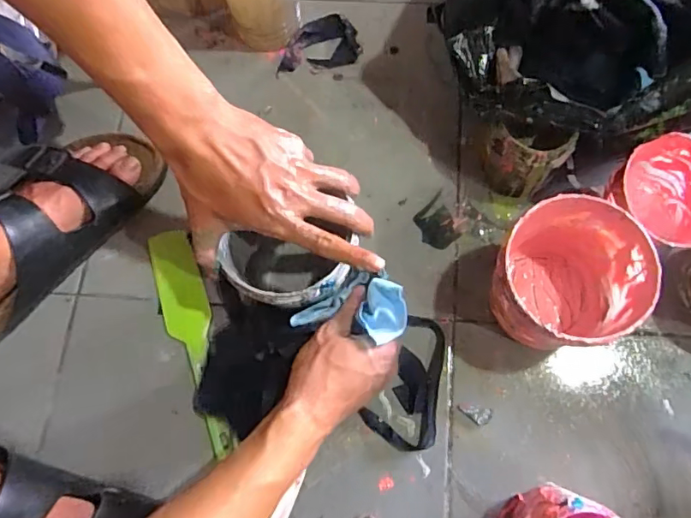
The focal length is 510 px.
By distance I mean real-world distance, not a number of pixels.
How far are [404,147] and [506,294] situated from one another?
0.206 m

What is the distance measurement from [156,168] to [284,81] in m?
0.184

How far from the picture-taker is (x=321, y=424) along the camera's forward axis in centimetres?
40.6

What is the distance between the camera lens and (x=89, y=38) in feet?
1.009

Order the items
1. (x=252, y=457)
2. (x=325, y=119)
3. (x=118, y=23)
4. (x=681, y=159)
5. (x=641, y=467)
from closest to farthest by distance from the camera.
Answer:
1. (x=118, y=23)
2. (x=252, y=457)
3. (x=641, y=467)
4. (x=681, y=159)
5. (x=325, y=119)

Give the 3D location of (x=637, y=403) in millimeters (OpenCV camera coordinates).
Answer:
(289, 143, 489)

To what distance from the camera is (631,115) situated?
0.413 metres

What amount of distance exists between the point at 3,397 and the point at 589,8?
0.667 metres

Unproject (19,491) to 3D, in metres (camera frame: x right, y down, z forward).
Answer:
(-0.272, 0.195, 0.449)

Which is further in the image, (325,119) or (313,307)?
(325,119)

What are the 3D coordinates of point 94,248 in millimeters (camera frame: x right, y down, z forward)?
(-273, -11, 582)

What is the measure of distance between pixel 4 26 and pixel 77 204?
16.6 cm

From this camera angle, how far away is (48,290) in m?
0.555

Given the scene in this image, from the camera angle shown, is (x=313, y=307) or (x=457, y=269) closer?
(x=313, y=307)

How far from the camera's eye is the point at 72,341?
1.834 feet

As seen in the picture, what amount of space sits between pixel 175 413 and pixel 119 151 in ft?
0.953

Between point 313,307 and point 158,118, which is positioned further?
point 313,307

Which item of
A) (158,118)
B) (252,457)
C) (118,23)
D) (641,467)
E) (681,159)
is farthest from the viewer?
(681,159)

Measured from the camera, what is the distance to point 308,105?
24.61 inches

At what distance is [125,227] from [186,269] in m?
0.091

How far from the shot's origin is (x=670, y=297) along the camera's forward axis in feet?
1.687

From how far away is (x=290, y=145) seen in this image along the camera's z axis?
0.398m

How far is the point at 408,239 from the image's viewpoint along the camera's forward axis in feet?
1.826
